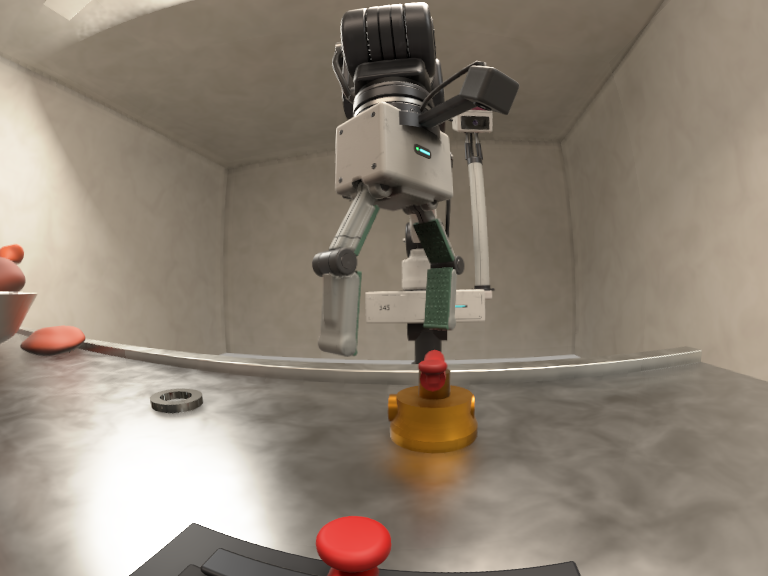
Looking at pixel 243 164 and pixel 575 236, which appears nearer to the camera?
pixel 575 236

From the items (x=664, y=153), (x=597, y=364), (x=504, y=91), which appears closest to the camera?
(x=504, y=91)

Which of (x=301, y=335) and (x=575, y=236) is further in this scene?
(x=301, y=335)

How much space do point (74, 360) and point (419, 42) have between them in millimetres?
794

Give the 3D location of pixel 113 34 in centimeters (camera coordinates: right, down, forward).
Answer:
(-221.5, -207.6, 149.7)

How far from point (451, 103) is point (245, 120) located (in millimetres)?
4255

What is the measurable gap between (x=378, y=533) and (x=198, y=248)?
16.990 feet

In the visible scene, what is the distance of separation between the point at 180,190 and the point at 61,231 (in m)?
2.01

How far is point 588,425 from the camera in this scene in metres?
0.25

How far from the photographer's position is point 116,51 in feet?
5.59

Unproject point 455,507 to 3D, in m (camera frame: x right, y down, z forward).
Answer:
(0.043, 0.132, 0.167)

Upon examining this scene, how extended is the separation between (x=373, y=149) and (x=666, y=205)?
2.96 metres

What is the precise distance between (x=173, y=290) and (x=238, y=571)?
4722mm

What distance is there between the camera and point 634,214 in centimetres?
249.8

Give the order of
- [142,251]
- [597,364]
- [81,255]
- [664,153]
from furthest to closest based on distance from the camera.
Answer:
[142,251] > [81,255] > [664,153] > [597,364]

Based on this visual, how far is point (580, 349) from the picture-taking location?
3.94 metres

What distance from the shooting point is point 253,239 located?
4.95m

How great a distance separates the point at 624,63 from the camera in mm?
2057

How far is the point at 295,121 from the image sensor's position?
3721mm

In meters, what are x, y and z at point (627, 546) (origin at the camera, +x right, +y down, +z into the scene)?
(0.122, 0.130, 0.098)

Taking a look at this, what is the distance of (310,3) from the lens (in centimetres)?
179.8

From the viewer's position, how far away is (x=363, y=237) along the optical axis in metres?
0.20

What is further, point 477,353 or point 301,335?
point 301,335
